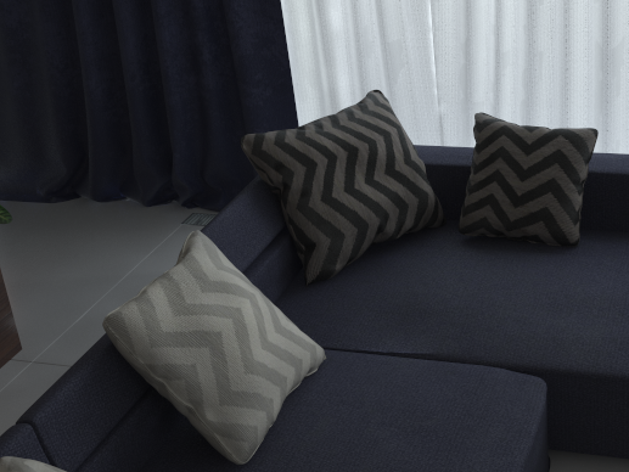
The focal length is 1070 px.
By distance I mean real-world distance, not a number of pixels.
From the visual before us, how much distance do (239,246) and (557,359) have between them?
974mm

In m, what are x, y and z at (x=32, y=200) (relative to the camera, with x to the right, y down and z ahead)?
(-1.27, -0.16, 5.02)

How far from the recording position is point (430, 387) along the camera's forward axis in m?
2.76

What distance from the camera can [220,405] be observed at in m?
2.54

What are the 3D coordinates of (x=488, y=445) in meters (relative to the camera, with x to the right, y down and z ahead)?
(0.41, 0.50, 2.53)

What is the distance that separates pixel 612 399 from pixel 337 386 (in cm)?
72

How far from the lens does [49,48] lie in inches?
183

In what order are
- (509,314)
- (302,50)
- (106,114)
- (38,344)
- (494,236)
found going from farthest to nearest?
(106,114)
(302,50)
(38,344)
(494,236)
(509,314)

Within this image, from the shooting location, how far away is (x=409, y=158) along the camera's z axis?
3.46 meters

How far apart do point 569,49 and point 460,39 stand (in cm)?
43

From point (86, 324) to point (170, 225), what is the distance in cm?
79

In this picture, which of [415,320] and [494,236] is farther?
[494,236]

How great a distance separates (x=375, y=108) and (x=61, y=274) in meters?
1.53

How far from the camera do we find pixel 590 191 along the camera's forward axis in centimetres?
342

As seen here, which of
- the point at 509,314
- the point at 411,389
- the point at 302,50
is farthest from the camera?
the point at 302,50

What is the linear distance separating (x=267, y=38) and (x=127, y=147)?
0.92 meters

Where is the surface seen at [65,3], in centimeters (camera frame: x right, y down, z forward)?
(-103, -97, 458)

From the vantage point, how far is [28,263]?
4431mm

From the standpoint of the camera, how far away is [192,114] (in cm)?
459

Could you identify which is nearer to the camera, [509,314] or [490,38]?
[509,314]

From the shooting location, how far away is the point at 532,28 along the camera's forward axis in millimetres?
3876

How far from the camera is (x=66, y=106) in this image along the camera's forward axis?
4781 mm

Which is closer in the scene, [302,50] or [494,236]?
[494,236]
